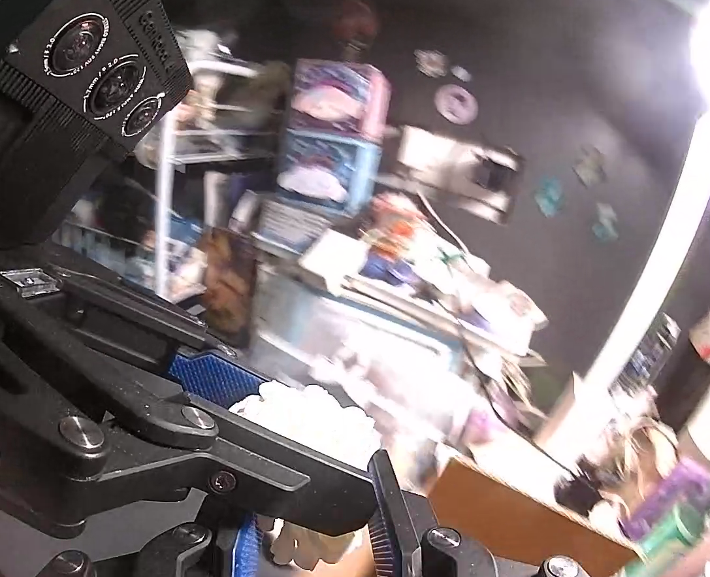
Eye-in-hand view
Say the depth of point (266, 132).
(A) 0.57 meters
(B) 1.04 meters
Answer: (A) 0.57 meters
Which one's nearer, point (513, 169) or point (167, 490)?
(A) point (513, 169)
(B) point (167, 490)
Answer: (B) point (167, 490)
Which is nearer to us in this shot, point (359, 395) or point (238, 134)?
(A) point (359, 395)
(B) point (238, 134)
Answer: (A) point (359, 395)
How far off is point (234, 103) from whoever took this picture?
(A) 0.32 meters
(B) 0.48 meters
(C) 0.15 meters
(D) 0.22 meters
Answer: (B) 0.48 meters
Estimate, in the real 3D scene, the distance from point (513, 169) to point (167, 490).
(A) 0.54 meters
(B) 0.28 meters
Answer: (A) 0.54 meters
